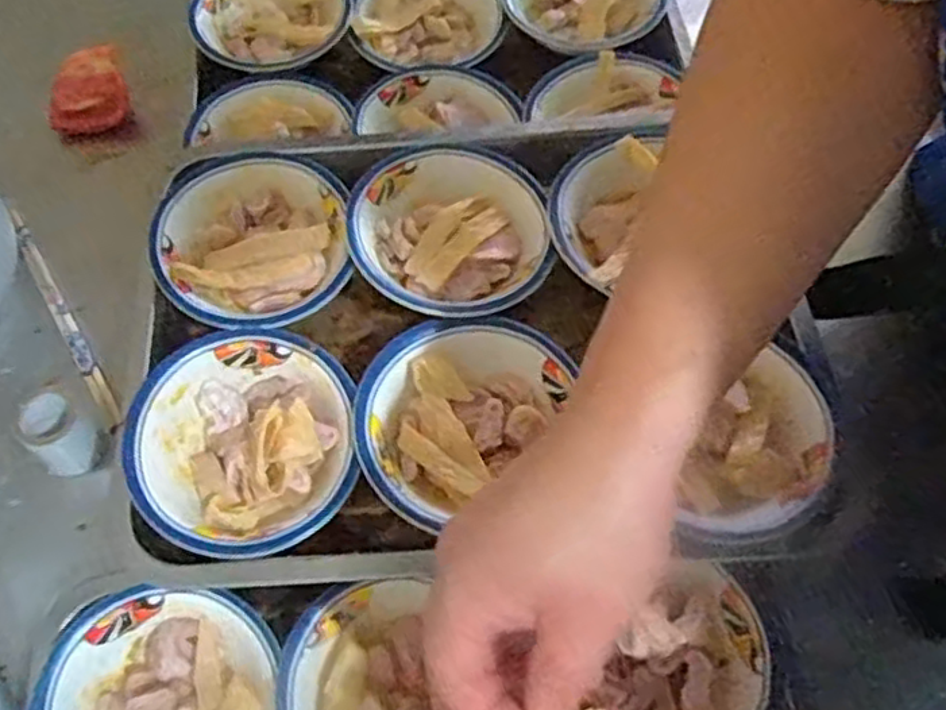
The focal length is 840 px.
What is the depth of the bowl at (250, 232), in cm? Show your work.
Opposite edges: (150, 242), (348, 242)
Actual size: about 12.8 cm
Size in the image = 348 - 150 = 198 px
Distance = focal length * actual size / size in the image = 840 * 12.8 / 198 = 54.3 cm
